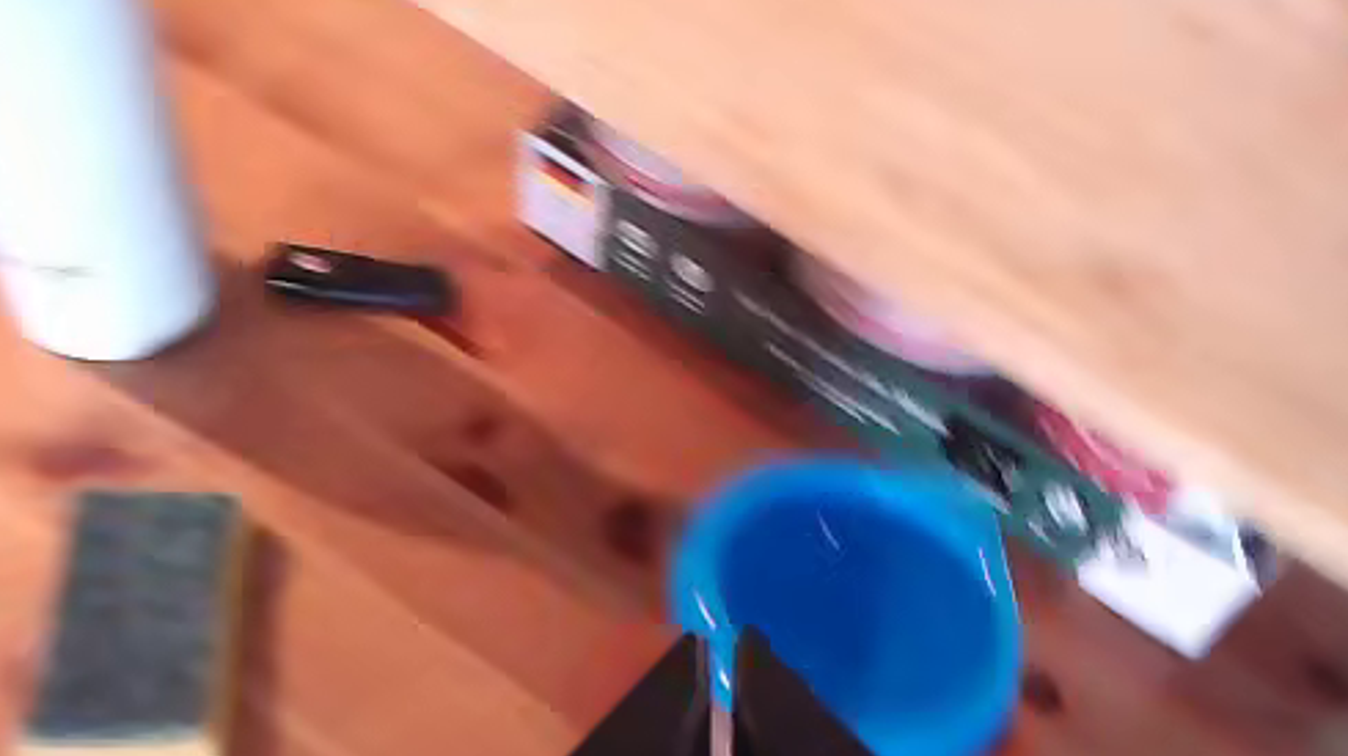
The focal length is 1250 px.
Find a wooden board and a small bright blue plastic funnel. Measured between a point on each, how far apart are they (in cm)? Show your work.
Wooden board: pixel (1016, 59), depth ~ 41.4 cm
Small bright blue plastic funnel: pixel (867, 570), depth ~ 31.5 cm
Difference in the image plane ~ 16.8 cm
Depth difference = 41.4 - 31.5 = 9.9 cm
Straight-line distance = sqrt(difference in the image plane**2 + depth difference**2) = sqrt(16.8**2 + 9.9**2) = 19.5 cm
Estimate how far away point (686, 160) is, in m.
0.38
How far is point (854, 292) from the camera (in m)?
0.44
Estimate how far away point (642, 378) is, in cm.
49.3
